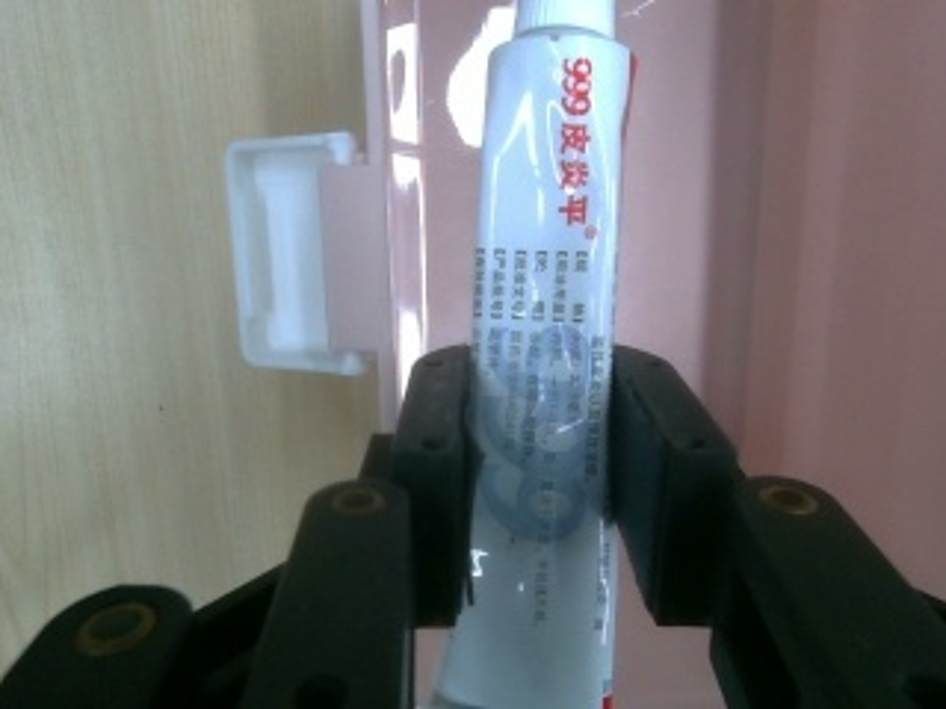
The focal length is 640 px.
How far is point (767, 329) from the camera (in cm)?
26.0
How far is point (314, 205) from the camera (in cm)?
12.4
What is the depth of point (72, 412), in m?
0.23
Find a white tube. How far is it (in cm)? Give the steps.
Location: (527, 657)
Opposite edges: (473, 348), (611, 360)
Span in the image = sqrt((611 - 473)^2 + (360 - 348)^2) = 139 px
Actual span ≈ 1.8 cm
Distance = focal length * actual span / span in the image = 640 * 1.8 / 139 = 8.3 cm
